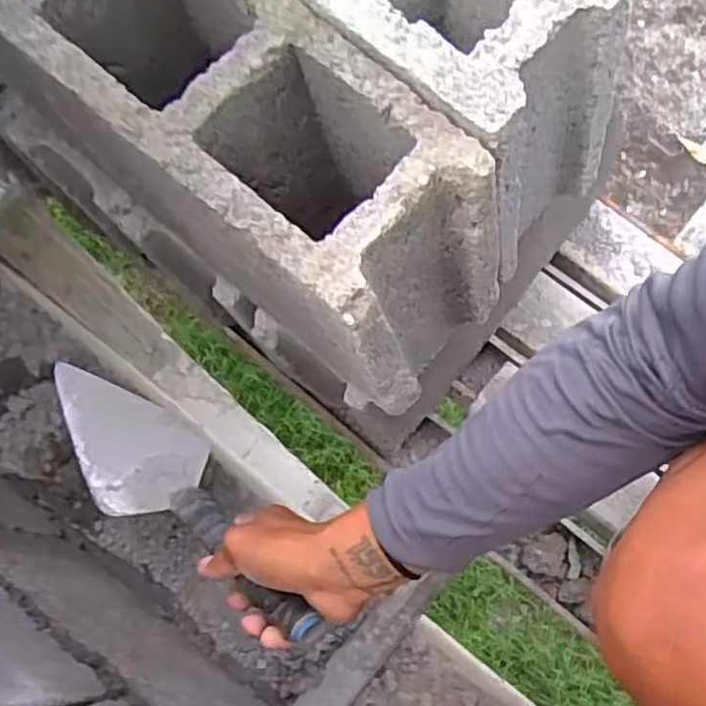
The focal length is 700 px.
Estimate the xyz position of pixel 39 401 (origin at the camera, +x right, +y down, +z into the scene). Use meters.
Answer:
(-0.342, 0.066, 0.894)

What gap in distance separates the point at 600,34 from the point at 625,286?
0.372 meters

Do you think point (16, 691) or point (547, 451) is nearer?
point (547, 451)

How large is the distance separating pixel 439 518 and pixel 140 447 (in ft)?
1.100

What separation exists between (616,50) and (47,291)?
97.1cm

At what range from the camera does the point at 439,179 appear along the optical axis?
405 millimetres

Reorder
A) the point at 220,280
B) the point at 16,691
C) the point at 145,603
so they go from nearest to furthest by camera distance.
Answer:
1. the point at 16,691
2. the point at 220,280
3. the point at 145,603

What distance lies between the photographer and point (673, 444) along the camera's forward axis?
0.373m

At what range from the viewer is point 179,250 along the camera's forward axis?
0.656 m

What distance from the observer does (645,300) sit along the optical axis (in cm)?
36.9

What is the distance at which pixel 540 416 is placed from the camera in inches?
15.40

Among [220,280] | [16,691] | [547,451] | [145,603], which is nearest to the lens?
[547,451]

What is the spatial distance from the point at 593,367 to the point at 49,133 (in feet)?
1.644

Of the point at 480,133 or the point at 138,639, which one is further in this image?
the point at 138,639

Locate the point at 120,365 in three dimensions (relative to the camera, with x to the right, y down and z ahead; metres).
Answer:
(-0.372, 0.034, 1.307)

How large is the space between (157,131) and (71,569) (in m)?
0.437

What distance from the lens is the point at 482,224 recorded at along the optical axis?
0.441 metres

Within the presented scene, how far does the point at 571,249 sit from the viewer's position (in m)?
0.780

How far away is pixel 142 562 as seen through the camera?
2.652ft

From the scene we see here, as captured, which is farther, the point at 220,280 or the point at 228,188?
the point at 220,280

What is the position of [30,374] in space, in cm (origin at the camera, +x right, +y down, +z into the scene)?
(-35.0, 3.6, 90.0)

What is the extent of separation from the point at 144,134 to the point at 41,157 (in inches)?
11.74

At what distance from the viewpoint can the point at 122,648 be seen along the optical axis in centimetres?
59.4
